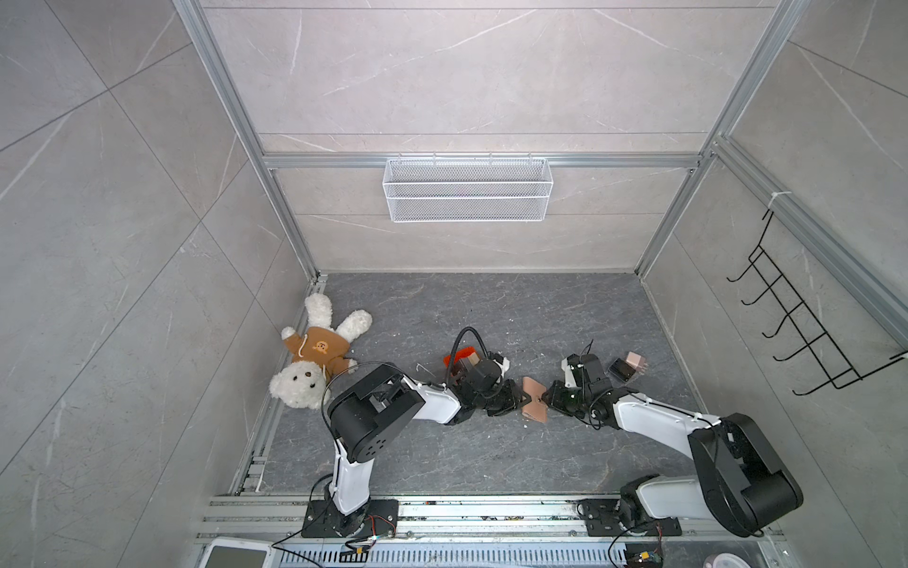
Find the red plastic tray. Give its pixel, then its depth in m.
(462, 354), 0.979 m
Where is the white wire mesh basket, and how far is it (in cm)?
(527, 200), 100.5 cm
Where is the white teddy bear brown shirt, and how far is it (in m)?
(325, 356), 0.931 m
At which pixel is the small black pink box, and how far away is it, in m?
(623, 369), 0.960 m
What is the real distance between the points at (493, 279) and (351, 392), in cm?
77.6
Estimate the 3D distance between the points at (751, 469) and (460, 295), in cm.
84.9
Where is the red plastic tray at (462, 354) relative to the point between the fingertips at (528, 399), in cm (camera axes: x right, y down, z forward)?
-16.9, -10.3, 9.0
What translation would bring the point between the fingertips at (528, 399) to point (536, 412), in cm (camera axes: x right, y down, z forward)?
2.0, 3.5, 0.4
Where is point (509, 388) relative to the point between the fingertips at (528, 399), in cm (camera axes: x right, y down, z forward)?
-6.0, -4.7, -7.3
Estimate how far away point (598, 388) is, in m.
0.724
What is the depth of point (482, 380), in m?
0.728
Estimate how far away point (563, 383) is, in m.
0.835
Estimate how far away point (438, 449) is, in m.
0.846
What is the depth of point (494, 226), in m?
1.129
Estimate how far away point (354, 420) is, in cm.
50.0
